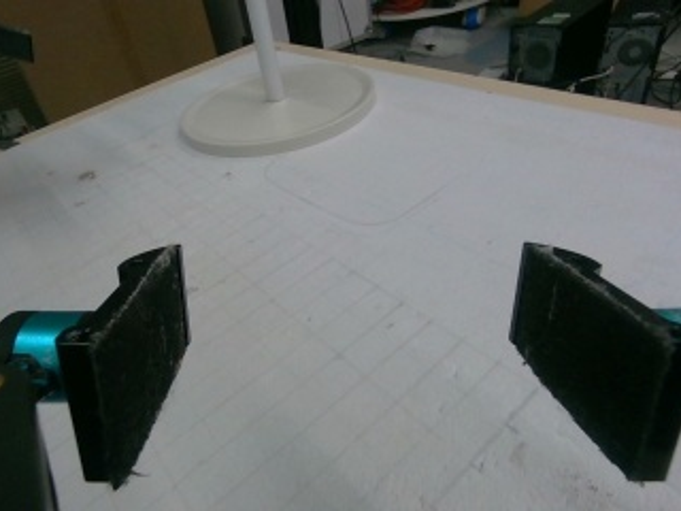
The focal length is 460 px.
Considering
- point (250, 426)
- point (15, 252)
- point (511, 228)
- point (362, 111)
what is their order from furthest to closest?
1. point (362, 111)
2. point (15, 252)
3. point (511, 228)
4. point (250, 426)

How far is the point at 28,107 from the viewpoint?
2.219 metres

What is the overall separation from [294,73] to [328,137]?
6.70 inches

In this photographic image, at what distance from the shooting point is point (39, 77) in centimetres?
162.3

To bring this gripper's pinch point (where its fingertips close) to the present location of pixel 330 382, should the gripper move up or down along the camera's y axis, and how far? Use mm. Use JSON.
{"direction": "down", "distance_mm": 55}

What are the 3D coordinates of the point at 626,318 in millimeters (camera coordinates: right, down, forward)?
(43, 10, 74)

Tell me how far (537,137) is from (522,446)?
263mm

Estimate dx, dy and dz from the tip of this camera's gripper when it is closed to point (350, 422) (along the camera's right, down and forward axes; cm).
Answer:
(0.4, 6.8, 9.4)

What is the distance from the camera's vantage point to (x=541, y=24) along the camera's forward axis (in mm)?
1472

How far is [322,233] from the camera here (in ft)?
1.034

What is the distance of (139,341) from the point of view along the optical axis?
0.075m

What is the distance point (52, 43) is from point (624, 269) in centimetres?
196.0

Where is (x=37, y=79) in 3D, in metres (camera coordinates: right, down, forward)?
(-1.139, -0.661, 1.636)

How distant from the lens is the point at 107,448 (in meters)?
0.064

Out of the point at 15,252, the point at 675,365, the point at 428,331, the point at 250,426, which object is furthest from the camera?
the point at 15,252

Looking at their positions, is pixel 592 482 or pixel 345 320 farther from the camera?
pixel 345 320

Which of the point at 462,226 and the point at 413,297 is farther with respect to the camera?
the point at 462,226

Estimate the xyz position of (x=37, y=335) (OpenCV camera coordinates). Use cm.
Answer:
(-4.8, 1.3, 6.9)

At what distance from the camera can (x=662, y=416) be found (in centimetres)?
6.9

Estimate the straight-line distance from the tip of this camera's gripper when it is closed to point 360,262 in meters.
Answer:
0.174

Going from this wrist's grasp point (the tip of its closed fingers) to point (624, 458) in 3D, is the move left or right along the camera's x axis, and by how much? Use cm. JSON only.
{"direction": "right", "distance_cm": 4.4}

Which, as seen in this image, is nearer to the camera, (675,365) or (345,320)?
(675,365)

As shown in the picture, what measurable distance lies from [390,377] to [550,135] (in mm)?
259

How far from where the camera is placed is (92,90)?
1.750 meters

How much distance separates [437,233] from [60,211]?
321mm

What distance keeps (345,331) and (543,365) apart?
156 mm

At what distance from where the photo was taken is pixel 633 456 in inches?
2.87
